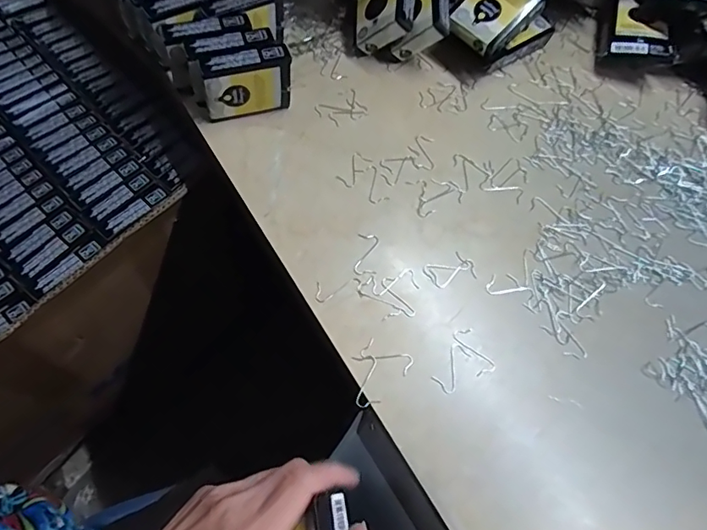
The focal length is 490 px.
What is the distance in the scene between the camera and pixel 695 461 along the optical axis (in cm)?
33.8

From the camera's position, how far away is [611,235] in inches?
16.18

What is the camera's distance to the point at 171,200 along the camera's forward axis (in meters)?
0.445

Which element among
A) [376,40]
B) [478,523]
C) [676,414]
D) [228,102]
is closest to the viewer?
[478,523]

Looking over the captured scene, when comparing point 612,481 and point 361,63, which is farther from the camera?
point 361,63

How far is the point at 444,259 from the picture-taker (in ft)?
1.268

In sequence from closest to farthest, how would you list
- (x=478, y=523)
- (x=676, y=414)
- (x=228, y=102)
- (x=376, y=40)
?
(x=478, y=523), (x=676, y=414), (x=228, y=102), (x=376, y=40)

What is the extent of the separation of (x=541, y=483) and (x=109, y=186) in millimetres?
424

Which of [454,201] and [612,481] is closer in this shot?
[612,481]

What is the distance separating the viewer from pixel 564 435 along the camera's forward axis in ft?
1.107

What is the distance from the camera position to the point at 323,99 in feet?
1.460

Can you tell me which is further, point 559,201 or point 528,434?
point 559,201

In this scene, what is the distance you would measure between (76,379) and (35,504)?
0.289 m

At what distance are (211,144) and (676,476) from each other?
41.1 centimetres

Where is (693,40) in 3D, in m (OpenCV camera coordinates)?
(0.308, -0.205, 0.474)

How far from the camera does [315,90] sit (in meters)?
0.450

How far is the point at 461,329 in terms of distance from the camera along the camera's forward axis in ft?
1.182

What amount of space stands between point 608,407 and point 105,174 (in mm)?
456

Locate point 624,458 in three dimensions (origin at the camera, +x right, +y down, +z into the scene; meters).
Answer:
(0.174, 0.125, 0.335)

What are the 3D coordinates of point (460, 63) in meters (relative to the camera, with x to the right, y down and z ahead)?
(0.101, -0.193, 0.479)

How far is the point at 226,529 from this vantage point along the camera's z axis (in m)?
0.256

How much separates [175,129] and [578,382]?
0.418 meters

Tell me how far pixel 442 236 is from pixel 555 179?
0.118m
